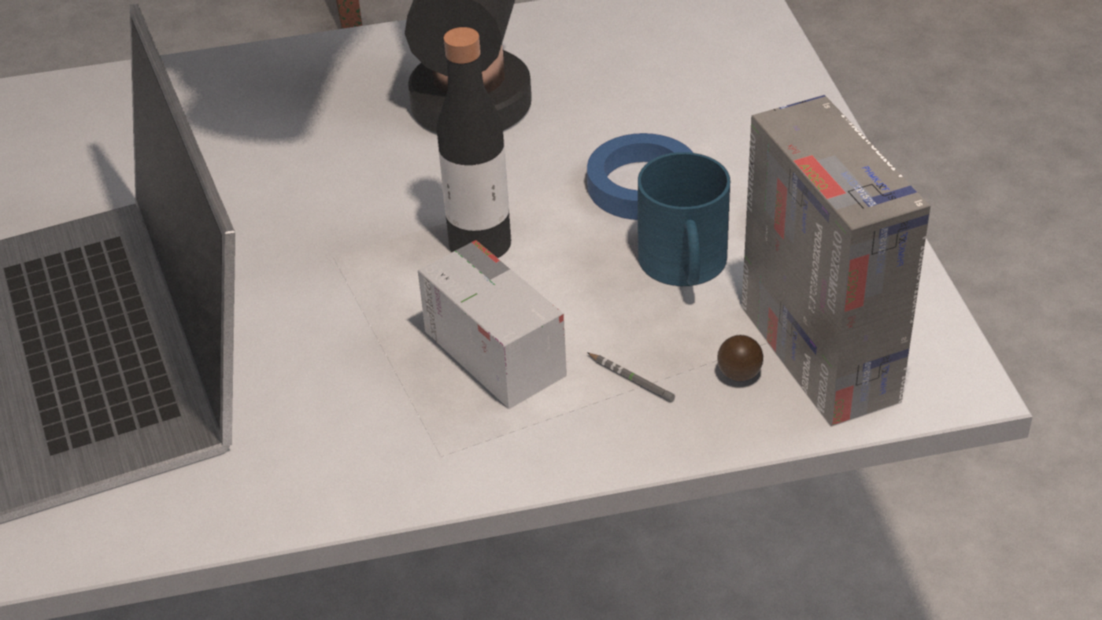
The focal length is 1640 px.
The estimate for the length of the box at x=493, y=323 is 0.15 m.
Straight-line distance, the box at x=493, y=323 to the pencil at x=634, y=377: 0.14 m.
